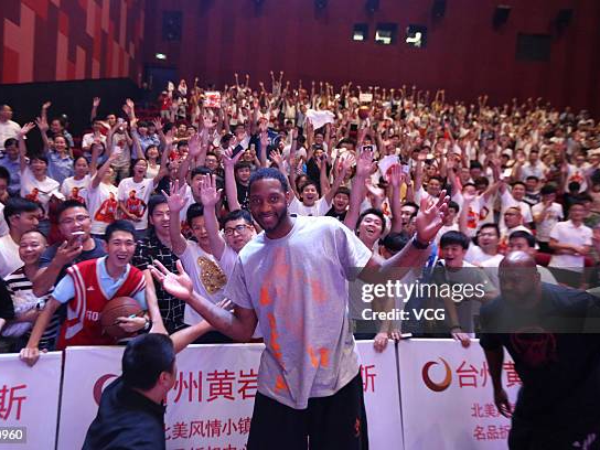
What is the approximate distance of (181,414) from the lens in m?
2.99

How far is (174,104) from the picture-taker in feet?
39.9

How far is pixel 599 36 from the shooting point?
61.1ft

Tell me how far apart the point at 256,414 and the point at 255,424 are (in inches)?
1.5

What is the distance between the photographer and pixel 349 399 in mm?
2198

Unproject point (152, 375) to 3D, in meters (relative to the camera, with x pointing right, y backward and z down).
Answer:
(-0.60, -2.22, 0.62)

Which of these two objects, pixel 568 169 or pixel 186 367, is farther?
pixel 568 169

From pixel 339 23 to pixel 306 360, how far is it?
18058mm

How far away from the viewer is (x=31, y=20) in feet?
29.0

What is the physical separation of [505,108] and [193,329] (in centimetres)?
1499

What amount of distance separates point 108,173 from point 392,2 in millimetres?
15357

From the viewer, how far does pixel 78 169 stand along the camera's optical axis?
5982 millimetres

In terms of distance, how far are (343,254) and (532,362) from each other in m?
1.05

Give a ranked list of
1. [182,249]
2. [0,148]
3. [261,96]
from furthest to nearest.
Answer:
1. [261,96]
2. [0,148]
3. [182,249]

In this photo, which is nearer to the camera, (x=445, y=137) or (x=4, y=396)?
(x=4, y=396)

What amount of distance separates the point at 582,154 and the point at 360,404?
31.1 ft

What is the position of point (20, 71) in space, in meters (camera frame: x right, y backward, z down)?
(-4.40, -8.51, -2.42)

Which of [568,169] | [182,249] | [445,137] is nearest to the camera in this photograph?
[182,249]

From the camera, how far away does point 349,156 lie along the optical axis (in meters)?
4.17

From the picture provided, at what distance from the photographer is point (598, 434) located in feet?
8.08

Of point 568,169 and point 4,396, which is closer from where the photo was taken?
point 4,396

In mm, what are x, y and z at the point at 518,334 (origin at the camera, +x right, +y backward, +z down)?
(1007, -2537, 505)

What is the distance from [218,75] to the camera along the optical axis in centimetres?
1841
